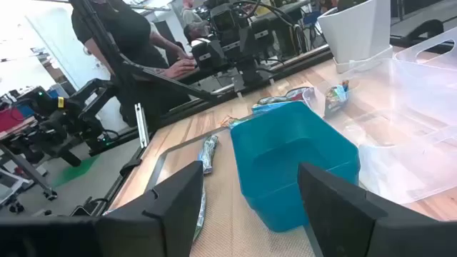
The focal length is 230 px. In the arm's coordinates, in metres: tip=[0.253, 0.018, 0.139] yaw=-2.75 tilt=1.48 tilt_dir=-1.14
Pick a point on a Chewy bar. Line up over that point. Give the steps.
Chewy bar: at (207, 153)
Where the gripper would land: below the image
Offset right in the image ≈ -0.118 m
Offset up in the image ≈ 0.312 m
Image right, in the arm's axes = (cos(yaw), sin(yaw)) = (cos(-2.75), sin(-2.75)) = (-0.924, -0.382)
Image up, in the arm's axes = (-sin(yaw), cos(yaw)) = (0.382, -0.924)
Move = offset right × image right + offset up × image up = -0.118 × (-0.924, -0.382) + 0.312 × (0.382, -0.924) = (0.228, -0.243) m
Target = tip + move = (0.253, 0.018) + (0.228, -0.243) = (0.481, -0.225) m
Distance to move = √(0.228² + (-0.243)²) = 0.333 m
Lined up before the move (within 0.02 m)? 0.333 ≥ 0.02, so no
